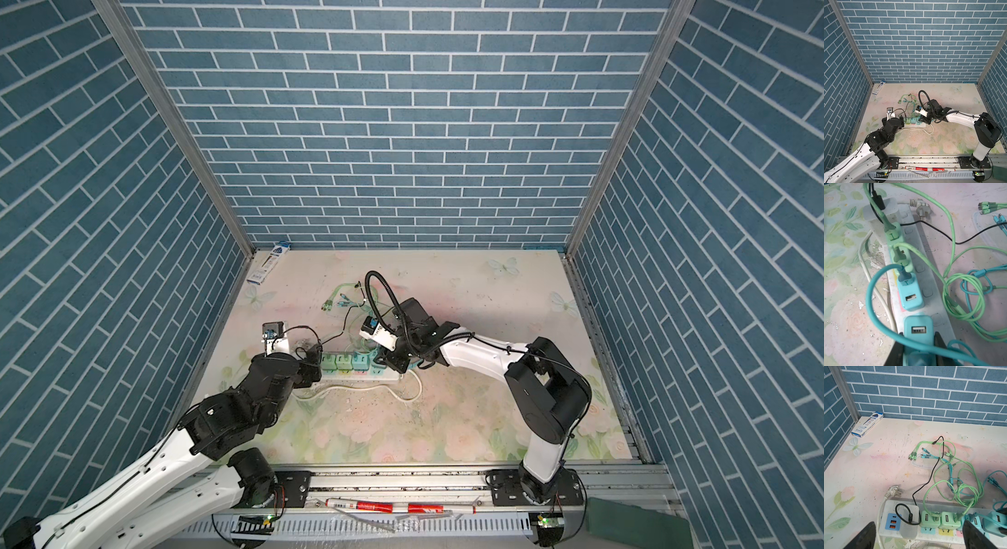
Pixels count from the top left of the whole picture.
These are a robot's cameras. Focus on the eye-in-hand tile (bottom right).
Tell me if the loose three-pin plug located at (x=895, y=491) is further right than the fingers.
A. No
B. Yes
A. No
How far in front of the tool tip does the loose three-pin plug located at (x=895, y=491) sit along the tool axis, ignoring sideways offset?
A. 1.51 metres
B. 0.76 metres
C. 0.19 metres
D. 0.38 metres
C. 0.19 metres
